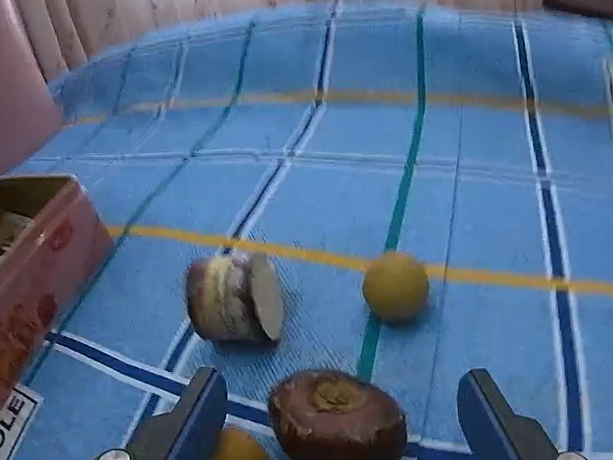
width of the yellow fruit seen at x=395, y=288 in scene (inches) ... 1.0
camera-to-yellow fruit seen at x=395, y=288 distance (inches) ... 6.1
